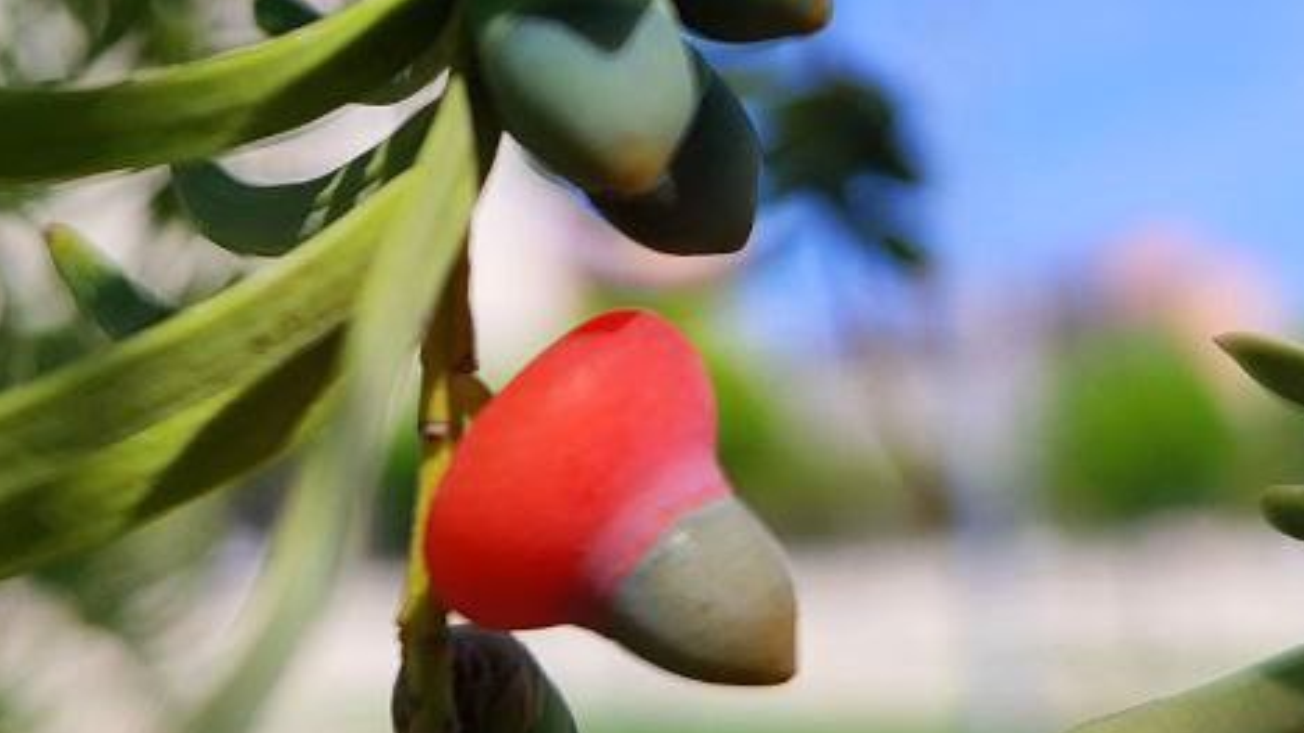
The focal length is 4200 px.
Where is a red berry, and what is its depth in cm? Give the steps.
Pixel: (611, 508)
Endpoints: (497, 394), (775, 678)
Size in pixels = √((775 - 497)² + (678 - 394)²) = 397 px
True size ≈ 1.5 cm
Depth = focal length × true size / size in pixels = 4200 × 1.5 / 397 = 15.9 cm
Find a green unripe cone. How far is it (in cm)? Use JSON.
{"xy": [580, 57], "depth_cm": 15.9}
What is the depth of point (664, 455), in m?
0.162
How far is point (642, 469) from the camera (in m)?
0.161
